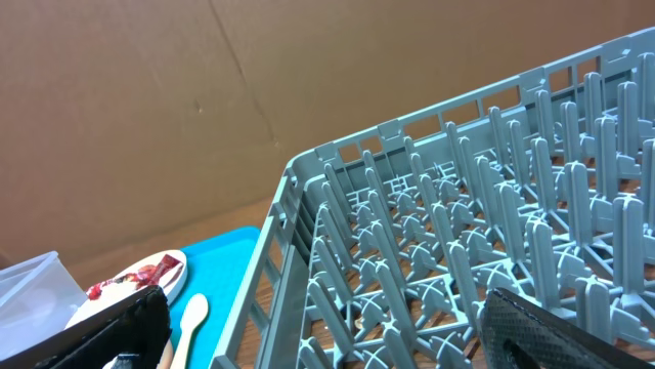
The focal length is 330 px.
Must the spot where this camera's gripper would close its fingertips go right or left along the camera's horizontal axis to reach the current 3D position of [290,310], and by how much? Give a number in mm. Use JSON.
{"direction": "left", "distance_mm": 31}

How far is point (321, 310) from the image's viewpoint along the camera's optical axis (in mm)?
254

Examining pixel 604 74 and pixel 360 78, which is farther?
pixel 360 78

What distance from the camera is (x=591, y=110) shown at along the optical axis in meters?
0.383

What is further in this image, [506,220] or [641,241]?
[506,220]

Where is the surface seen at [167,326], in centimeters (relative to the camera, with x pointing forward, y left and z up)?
(9.7, 4.6, -4.2)

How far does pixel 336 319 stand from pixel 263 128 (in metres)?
0.414

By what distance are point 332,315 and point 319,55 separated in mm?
417

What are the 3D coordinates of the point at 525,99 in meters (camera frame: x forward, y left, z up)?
(0.421, -0.257, 0.106)

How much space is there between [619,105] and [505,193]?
0.681 feet

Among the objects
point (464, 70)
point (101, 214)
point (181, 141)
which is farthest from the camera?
point (101, 214)

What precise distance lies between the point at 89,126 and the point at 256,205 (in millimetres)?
343

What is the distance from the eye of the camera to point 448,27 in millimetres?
510

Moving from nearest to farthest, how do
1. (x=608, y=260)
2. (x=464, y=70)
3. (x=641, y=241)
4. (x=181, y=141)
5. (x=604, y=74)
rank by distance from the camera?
(x=641, y=241), (x=608, y=260), (x=604, y=74), (x=464, y=70), (x=181, y=141)

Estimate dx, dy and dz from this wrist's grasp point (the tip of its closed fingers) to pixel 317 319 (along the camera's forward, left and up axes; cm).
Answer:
(23.9, 0.7, -10.3)

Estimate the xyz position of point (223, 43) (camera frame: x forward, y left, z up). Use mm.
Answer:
(535, 163, 225)

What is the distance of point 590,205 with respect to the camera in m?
0.264

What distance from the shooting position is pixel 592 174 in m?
0.338

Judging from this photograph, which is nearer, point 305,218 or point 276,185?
point 305,218

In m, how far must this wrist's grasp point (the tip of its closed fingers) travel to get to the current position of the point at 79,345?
0.057

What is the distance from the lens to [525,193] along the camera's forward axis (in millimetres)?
363

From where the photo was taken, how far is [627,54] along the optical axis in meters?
0.389

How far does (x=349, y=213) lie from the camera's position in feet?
1.506

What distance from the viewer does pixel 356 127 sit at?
1.937ft

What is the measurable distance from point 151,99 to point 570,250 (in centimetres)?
63.2

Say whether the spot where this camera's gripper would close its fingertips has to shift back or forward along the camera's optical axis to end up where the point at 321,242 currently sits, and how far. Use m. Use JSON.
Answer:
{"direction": "forward", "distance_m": 0.197}

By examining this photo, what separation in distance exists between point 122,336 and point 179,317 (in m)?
0.401
